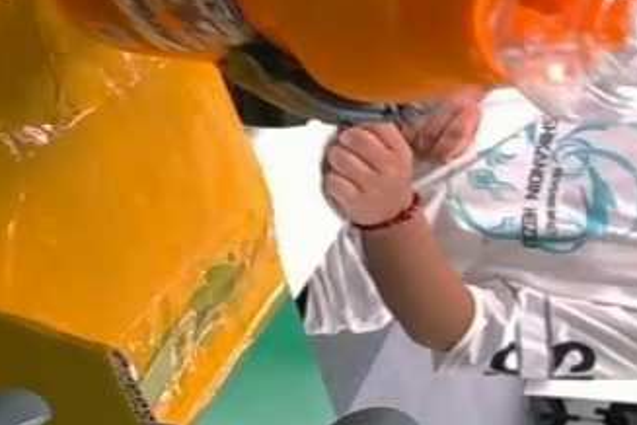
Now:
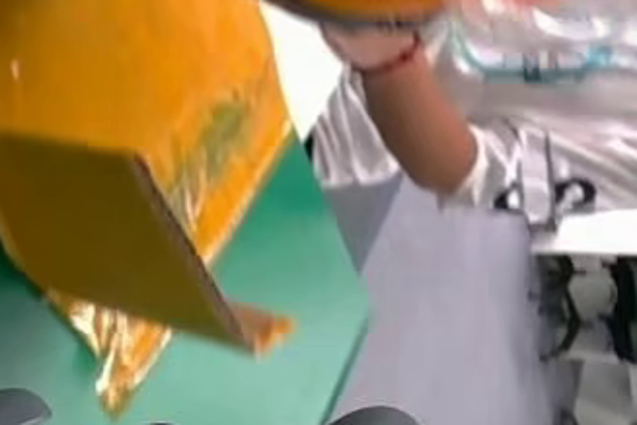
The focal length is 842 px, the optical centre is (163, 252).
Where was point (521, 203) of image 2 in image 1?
[518, 365]
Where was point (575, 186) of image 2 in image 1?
[574, 350]
